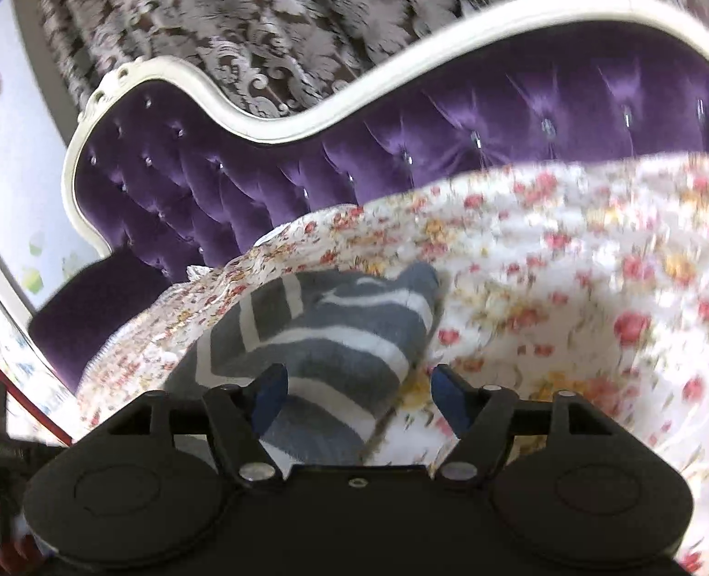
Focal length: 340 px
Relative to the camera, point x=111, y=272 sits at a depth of 61.5 cm.
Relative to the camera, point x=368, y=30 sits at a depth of 35.8 cm.
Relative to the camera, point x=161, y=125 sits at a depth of 55.3 cm.
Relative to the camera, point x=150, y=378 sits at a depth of 35.6 cm.
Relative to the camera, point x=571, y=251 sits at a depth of 20.4 cm.
